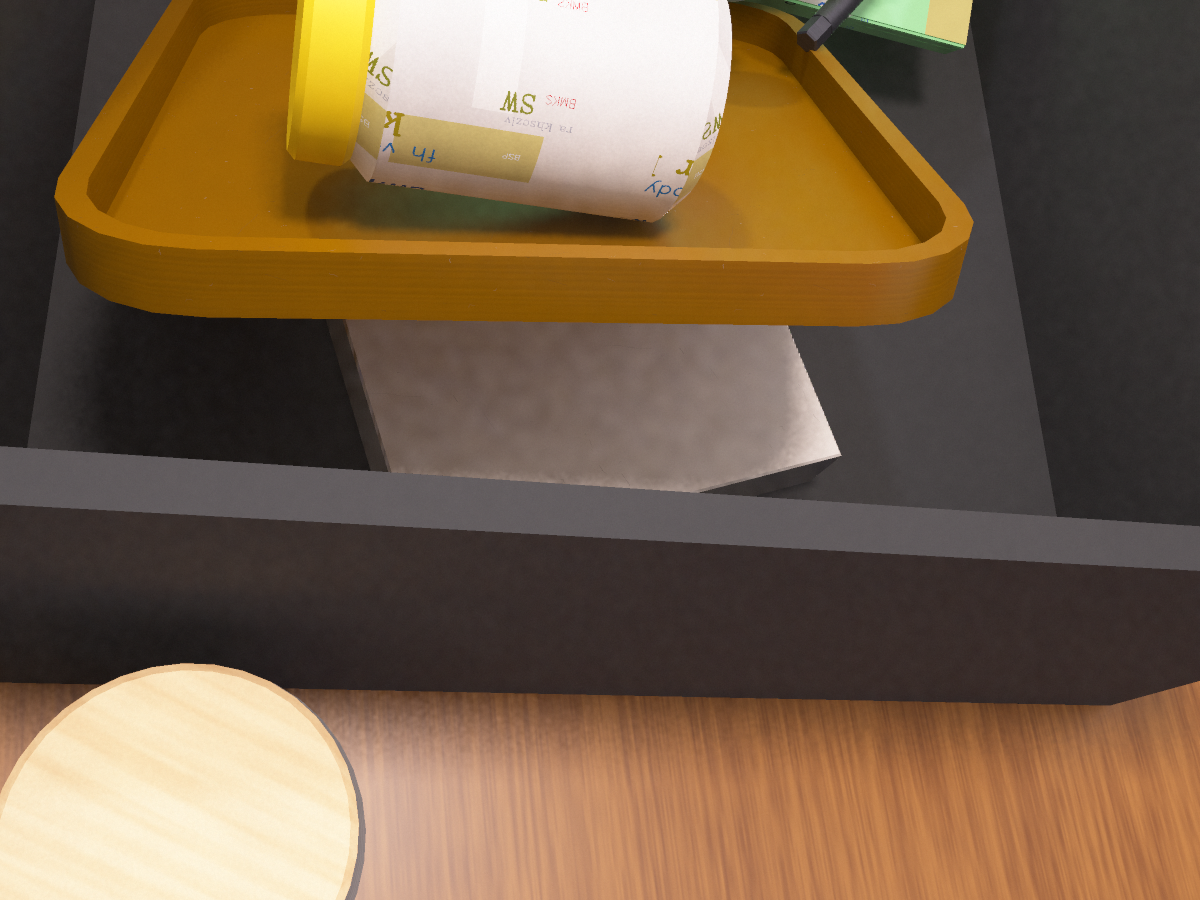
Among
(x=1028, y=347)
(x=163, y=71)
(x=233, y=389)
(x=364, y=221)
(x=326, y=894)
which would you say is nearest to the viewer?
(x=326, y=894)

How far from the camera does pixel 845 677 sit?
398 millimetres

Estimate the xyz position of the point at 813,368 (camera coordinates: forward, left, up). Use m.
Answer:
(0.483, -0.084, 0.032)

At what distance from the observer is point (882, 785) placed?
432mm

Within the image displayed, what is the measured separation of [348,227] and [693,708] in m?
0.206

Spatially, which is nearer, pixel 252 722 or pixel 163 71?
pixel 252 722

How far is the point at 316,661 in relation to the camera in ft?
1.155

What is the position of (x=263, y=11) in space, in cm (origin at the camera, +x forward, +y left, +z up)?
(46.5, 12.7, 16.6)

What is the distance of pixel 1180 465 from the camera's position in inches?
16.70

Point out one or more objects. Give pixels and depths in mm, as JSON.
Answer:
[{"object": "tray", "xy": [753, 191], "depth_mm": 358}]

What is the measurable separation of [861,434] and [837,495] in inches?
1.15

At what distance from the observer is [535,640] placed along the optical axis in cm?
33.6

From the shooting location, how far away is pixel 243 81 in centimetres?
40.2

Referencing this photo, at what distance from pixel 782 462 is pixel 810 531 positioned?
0.168 m

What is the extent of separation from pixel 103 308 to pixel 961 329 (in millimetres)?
332

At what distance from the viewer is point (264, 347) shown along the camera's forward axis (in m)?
0.424

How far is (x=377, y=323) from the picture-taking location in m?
0.408

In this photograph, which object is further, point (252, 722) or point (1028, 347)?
point (1028, 347)
